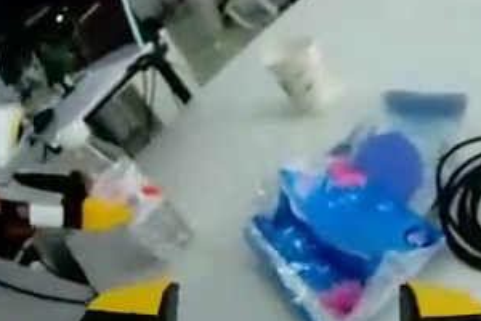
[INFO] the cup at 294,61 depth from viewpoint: 392 millimetres
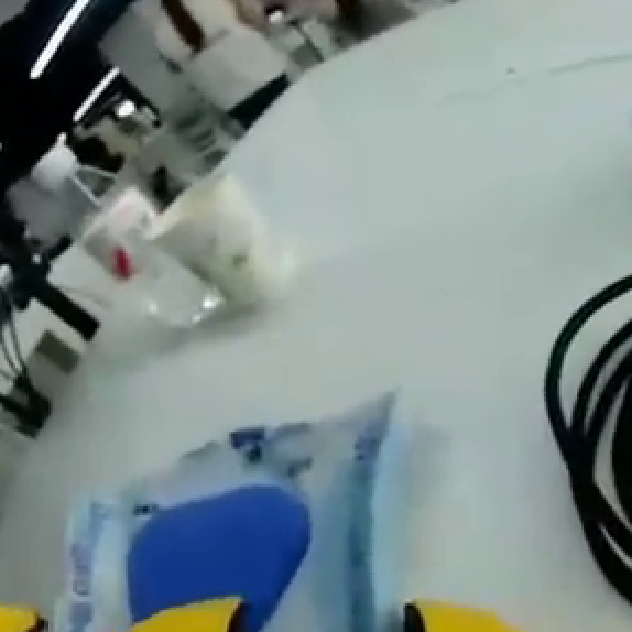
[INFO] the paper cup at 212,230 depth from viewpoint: 264 millimetres
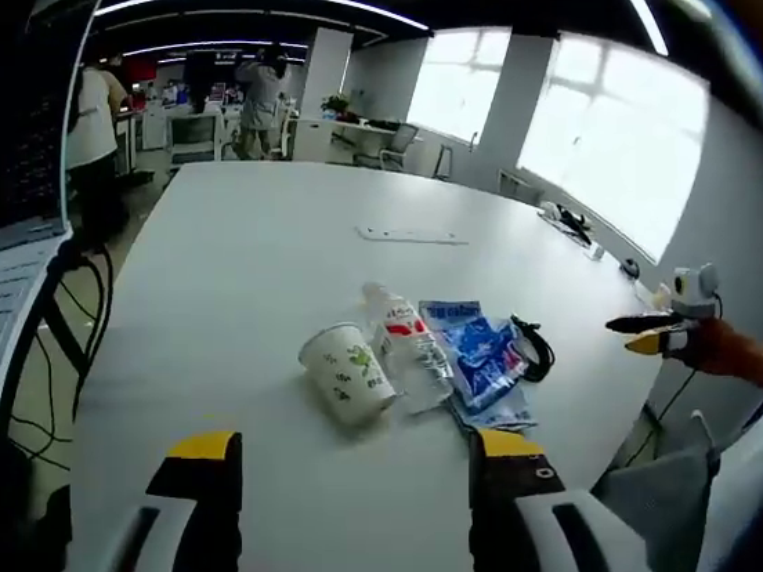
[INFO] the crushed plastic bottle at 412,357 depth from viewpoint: 293 millimetres
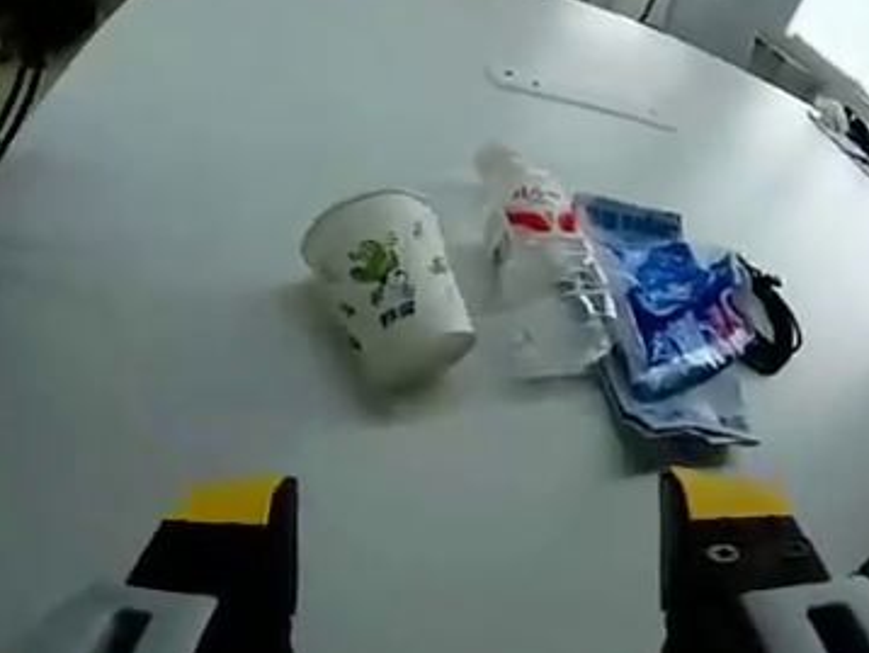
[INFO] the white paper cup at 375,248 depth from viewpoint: 231 millimetres
